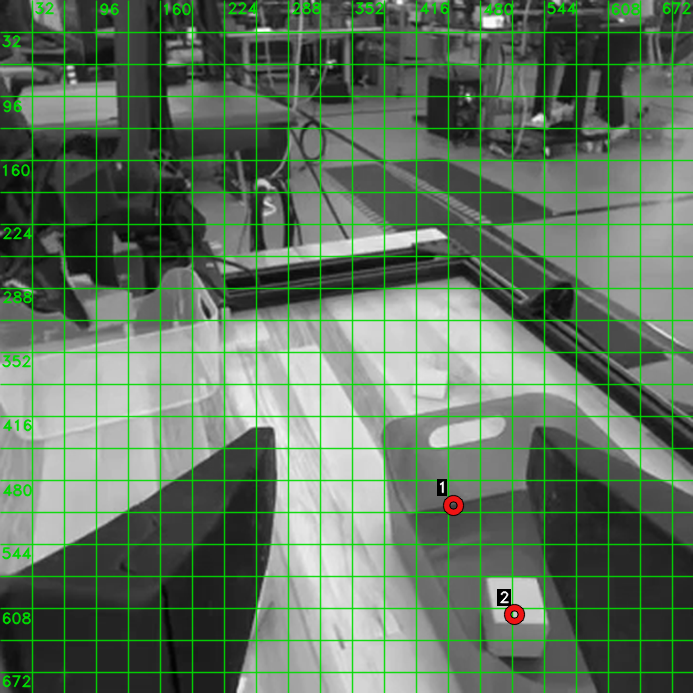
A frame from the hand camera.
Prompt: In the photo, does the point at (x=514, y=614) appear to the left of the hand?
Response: No

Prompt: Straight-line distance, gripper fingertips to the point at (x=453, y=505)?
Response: Approximately 14.3 inches

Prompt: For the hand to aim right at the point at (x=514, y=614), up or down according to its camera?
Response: Down

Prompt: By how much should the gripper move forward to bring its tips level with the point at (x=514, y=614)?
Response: Approximately 6.6 inches

